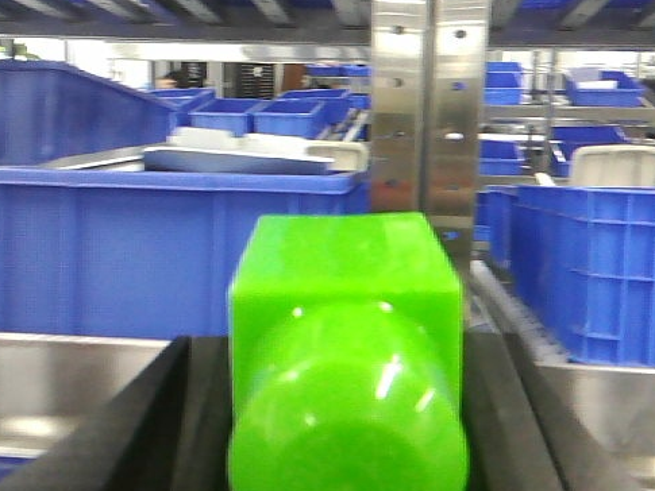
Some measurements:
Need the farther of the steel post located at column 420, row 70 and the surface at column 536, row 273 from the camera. I'd go with the surface at column 536, row 273.
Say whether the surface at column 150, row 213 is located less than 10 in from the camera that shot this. no
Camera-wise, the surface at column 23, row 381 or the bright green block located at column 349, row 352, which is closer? The bright green block located at column 349, row 352 is in front.
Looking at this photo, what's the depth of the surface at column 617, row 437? I'd say 21.8 in.
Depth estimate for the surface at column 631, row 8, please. That's 51.7 in.
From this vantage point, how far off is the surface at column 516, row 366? Estimated at 4.1 in.
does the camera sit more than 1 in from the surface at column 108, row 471 yes
